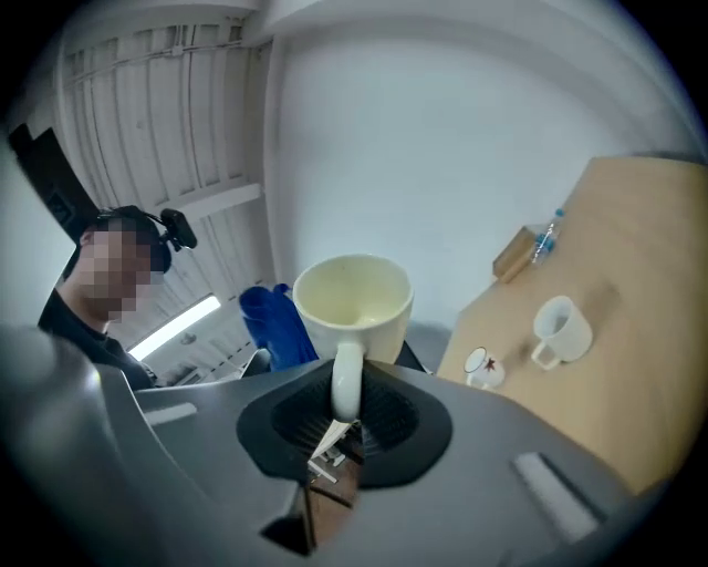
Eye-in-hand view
**Question:** At which pixel can you see a cream mug, and how far away, in centimetres?
**Answer:** <352, 297>, 14.2 centimetres

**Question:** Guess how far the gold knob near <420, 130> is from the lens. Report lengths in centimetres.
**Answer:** not in this picture

